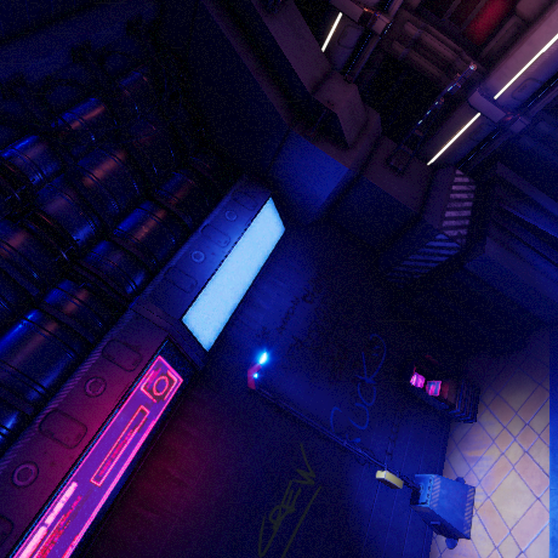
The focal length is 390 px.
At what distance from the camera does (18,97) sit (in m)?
6.71

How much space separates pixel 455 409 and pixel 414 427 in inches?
47.7

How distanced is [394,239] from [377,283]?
74.5 inches

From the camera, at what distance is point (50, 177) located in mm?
7251

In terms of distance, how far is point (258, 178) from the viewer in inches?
434

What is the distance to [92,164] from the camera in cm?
836

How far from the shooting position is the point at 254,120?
9595 mm

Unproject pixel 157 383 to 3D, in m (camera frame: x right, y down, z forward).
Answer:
(-2.50, 2.13, 8.38)

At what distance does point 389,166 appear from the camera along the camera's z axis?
10.4 meters

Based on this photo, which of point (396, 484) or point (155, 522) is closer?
point (155, 522)

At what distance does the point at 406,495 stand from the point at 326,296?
537cm

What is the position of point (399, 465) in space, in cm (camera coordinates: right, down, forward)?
(310, 468, 1018)

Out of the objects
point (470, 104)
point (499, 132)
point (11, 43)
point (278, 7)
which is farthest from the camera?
point (499, 132)

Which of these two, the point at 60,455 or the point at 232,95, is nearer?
the point at 60,455

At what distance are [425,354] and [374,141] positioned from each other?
6138mm

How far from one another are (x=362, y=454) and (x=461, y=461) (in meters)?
2.95

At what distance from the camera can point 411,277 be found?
448 inches

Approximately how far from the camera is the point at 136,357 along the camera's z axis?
7.97m

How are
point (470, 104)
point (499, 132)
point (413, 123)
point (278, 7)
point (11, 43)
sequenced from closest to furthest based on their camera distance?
point (11, 43) → point (278, 7) → point (470, 104) → point (499, 132) → point (413, 123)

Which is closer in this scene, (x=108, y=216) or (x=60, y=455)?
(x=60, y=455)

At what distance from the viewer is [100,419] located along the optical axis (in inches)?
289

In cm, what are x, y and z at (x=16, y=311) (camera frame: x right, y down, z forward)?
(-480, 55, 743)

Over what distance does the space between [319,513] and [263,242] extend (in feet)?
22.0
